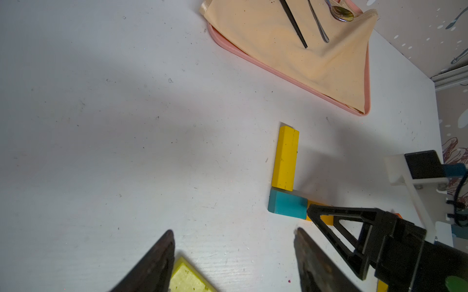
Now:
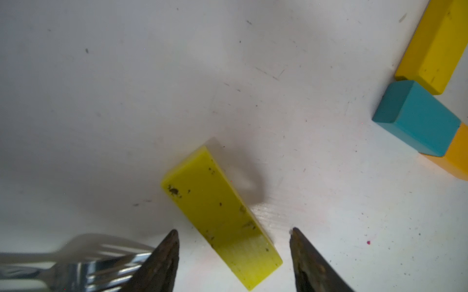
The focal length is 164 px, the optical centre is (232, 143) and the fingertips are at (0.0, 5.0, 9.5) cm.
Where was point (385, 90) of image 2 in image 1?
[269, 193]
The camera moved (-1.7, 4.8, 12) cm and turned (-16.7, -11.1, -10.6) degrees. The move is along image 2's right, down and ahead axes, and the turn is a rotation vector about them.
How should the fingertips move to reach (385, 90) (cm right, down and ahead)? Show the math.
In image 1: (269, 193)
Lens distortion: small
With the camera's turn undone = (269, 193) rotated by (16.7, 11.1, 10.6) degrees = (296, 154)
Shift in x = 296 - 385 = -89 px
Pixels from centre = 296 - 232 = 64 px
Depth = (focal length × move right - pixels from centre × move ahead) / shift = (164 × (-1.7) - 64 × 12) / (-89) = (-278.8 - 768) / (-89) = -1046.8 / (-89) = 11.8 cm
Right of the camera ≈ 11.0 cm
Down from the camera ≈ -3.5 cm
Offset = (right, down, depth) - fingertips = (11.0, -3.5, 11.8) - (0.0, 5.0, 9.5) = (11.0, -8.5, 2.3) cm
Would closing now pinch that exact spot? no
